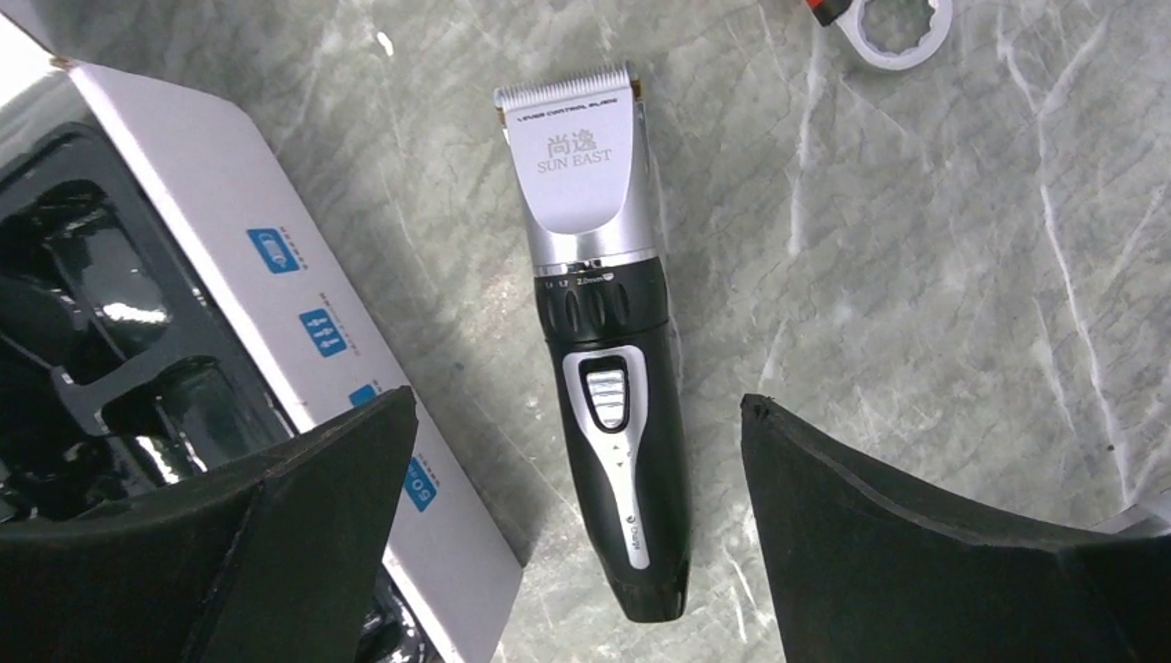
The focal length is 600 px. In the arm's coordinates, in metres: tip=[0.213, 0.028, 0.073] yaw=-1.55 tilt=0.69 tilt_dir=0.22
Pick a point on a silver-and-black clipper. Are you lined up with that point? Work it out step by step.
Silver-and-black clipper: pixel (575, 127)
Where the gripper would land if it went straight down: (592, 374)
Offset right in the image ≈ -0.007 m
Offset up in the image ≈ 0.071 m
Image right, in the arm's axes = (cos(yaw), sin(yaw)) = (cos(-1.55), sin(-1.55)) = (0.021, -1.000)
Image up, in the arm's axes = (-sin(yaw), cos(yaw)) = (1.000, 0.021)
Move = offset right · image right + offset up · image up = -0.007 · (0.021, -1.000) + 0.071 · (1.000, 0.021) = (0.071, 0.008) m
New position = tip + move = (0.213, 0.028) + (0.071, 0.008) = (0.284, 0.036) m
Length of the move = √(0.071² + 0.008²) = 0.071 m
Lined up (within 0.02 m)? 0.071 ≥ 0.02, so no
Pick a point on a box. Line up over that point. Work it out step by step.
Box: pixel (192, 151)
Where the gripper would land if it went straight down: (592, 374)
Offset right in the image ≈ -0.119 m
Offset up in the image ≈ 0.065 m
Image right, in the arm's axes = (cos(yaw), sin(yaw)) = (cos(-1.55), sin(-1.55)) = (0.021, -1.000)
Image up, in the arm's axes = (-sin(yaw), cos(yaw)) = (1.000, 0.021)
Move = offset right · image right + offset up · image up = -0.119 · (0.021, -1.000) + 0.065 · (1.000, 0.021) = (0.063, 0.120) m
New position = tip + move = (0.213, 0.028) + (0.063, 0.120) = (0.276, 0.148) m
Length of the move = √(0.063² + 0.120²) = 0.136 m
Already lined up (within 0.02 m)? 0.136 ≥ 0.02, so no
